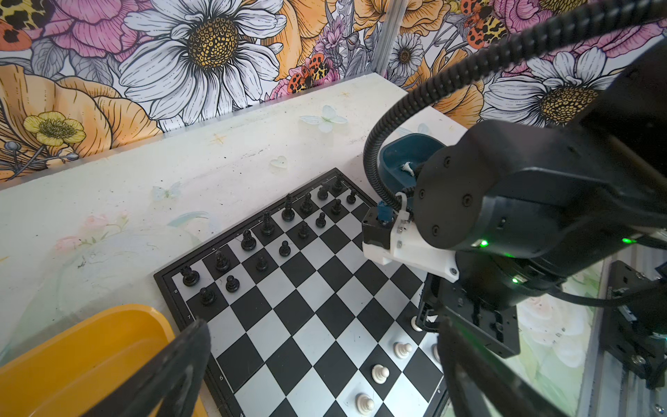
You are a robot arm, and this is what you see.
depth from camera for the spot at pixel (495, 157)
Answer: 10.7 cm
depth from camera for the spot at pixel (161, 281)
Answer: 28.3 cm
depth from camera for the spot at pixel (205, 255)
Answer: 31.3 cm
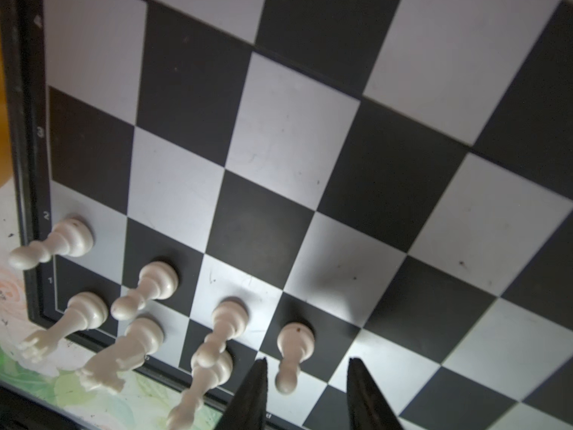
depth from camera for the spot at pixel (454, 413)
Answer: 10.2 cm
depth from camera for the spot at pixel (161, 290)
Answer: 11.1 cm
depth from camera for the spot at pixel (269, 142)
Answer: 8.8 cm
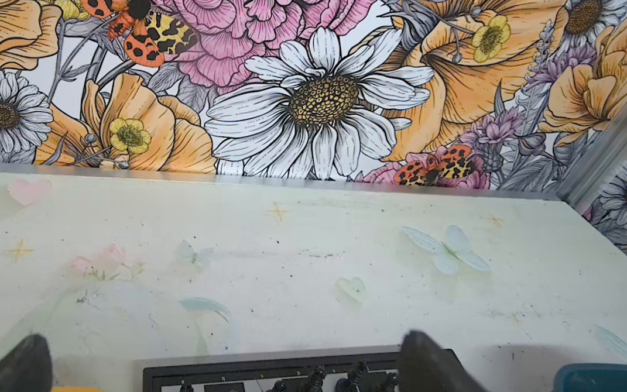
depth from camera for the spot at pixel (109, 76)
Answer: 46.2 cm
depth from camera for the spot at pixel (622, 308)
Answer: 67.7 cm
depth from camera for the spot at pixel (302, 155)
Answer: 65.2 cm
